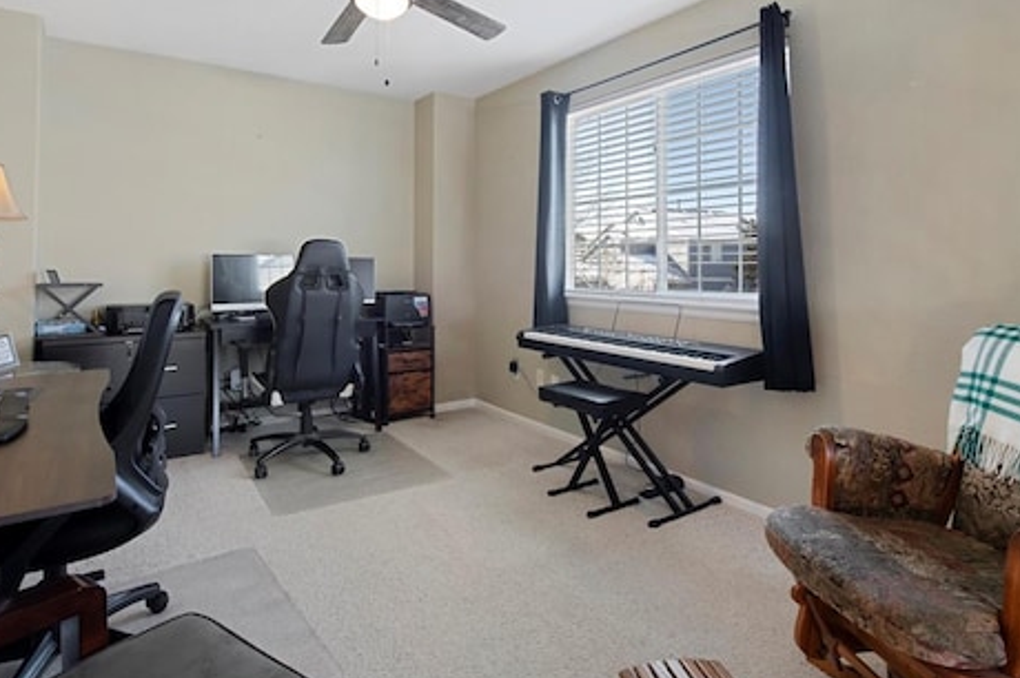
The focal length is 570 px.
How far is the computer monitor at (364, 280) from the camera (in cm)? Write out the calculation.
Edge pixels: (361, 256), (364, 304)
True span ≈ 36.1 cm
Span in pixels = √((364 − 361)² + (304 − 256)²) = 48 px
Distance from the camera = focal length × true span / span in pixels = 570 × 36.1 / 48 = 428.7 cm
